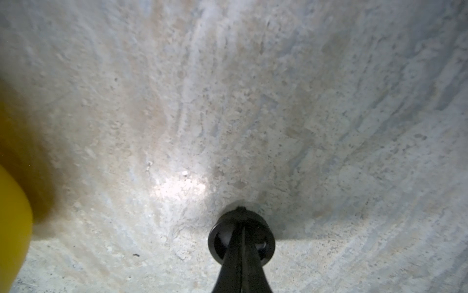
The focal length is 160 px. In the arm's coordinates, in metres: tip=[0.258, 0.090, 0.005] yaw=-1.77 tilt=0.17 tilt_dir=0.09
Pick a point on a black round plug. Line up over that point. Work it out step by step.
Black round plug: at (217, 241)
Spot straight below the gripper: (239, 233)
Gap right in the picture ≈ -0.012 m
Gap up in the picture ≈ -0.001 m
Picture right, in the arm's axes = (cos(yaw), sin(yaw)) = (cos(-1.77), sin(-1.77)) = (-0.198, -0.980)
Picture up, in the arm's axes = (-sin(yaw), cos(yaw)) = (0.980, -0.198)
Move = gap right × picture right + gap up × picture up = -0.012 × (-0.198, -0.980) + (-0.001) × (0.980, -0.198) = (0.001, 0.012) m
New position = tip + move = (0.258, 0.090) + (0.001, 0.012) = (0.259, 0.102) m
Length of the move = √(0.001² + 0.012²) = 0.012 m
Already lined up (within 0.02 m)? 0.012 < 0.02, so yes
